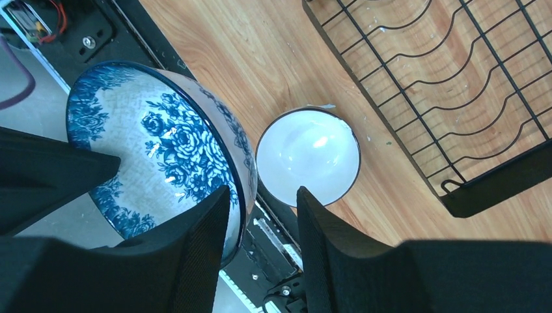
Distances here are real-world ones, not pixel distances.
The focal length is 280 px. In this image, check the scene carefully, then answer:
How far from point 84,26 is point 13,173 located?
0.931ft

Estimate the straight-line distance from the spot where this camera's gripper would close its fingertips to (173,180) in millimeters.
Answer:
73

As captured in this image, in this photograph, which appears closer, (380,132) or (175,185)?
(175,185)

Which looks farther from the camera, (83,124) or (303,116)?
(303,116)

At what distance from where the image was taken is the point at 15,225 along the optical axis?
14.5 cm

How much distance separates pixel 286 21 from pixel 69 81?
0.30 m

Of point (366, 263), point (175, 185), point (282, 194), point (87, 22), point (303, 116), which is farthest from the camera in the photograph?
point (87, 22)

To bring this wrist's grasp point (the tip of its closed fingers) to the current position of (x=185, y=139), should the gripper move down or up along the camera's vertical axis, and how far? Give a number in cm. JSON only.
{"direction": "up", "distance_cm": 2.9}

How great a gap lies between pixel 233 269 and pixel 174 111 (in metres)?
0.34

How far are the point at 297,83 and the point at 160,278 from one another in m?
0.31

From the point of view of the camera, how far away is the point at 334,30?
314 mm

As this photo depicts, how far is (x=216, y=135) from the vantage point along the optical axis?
11.4cm

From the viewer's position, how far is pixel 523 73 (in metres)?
0.29

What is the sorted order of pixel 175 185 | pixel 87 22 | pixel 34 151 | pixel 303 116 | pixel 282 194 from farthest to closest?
pixel 87 22 > pixel 282 194 > pixel 303 116 > pixel 175 185 > pixel 34 151

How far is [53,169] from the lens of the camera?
0.15 metres

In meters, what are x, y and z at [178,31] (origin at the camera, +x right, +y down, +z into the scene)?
(-0.116, -0.150, 0.338)

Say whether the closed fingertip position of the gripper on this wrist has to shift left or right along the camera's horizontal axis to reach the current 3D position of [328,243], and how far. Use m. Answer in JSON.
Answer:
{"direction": "right", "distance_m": 0.020}

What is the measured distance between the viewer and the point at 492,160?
0.33 meters

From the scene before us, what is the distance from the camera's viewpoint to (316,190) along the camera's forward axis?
0.33 m

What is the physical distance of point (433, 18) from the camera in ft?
0.95

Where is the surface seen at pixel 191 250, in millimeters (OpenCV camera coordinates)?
(-23, 27, 78)

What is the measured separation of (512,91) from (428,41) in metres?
0.11

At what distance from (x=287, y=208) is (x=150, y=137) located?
0.25 meters

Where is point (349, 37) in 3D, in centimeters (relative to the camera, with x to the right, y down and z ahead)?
(8.5, -13.1, 31.2)

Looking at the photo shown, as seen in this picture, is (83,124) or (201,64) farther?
(201,64)

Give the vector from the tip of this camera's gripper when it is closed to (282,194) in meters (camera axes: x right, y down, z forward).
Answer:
(0.016, 0.026, 0.172)

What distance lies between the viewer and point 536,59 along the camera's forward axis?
28.7 cm
